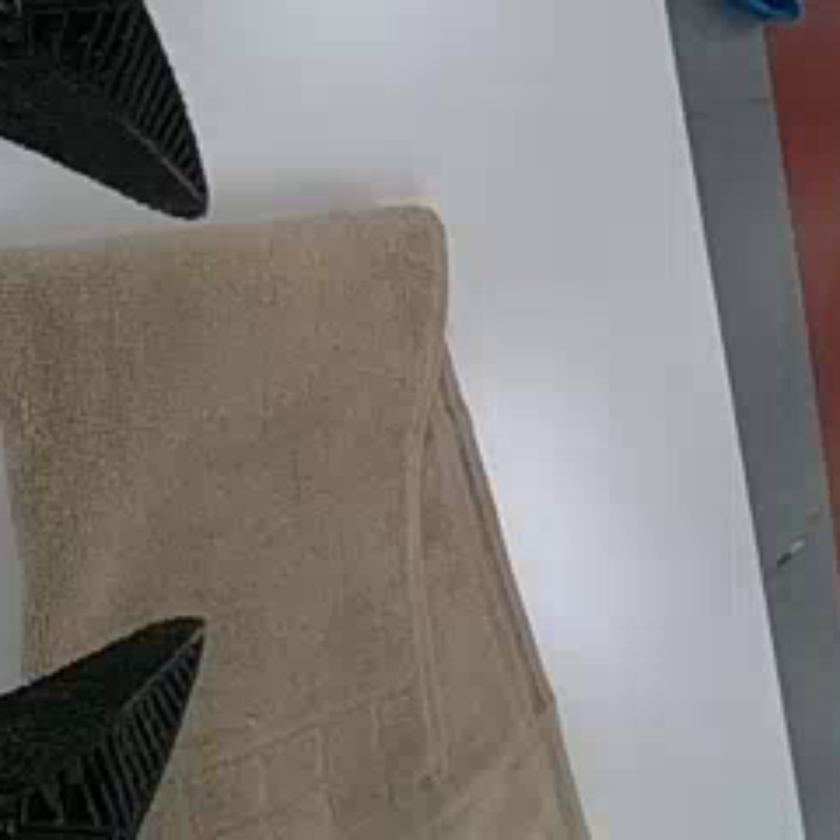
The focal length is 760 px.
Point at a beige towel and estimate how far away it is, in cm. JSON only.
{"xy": [250, 491], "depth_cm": 30.2}
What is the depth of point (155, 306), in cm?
26.6
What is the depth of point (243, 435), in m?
0.296
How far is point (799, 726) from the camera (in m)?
2.362
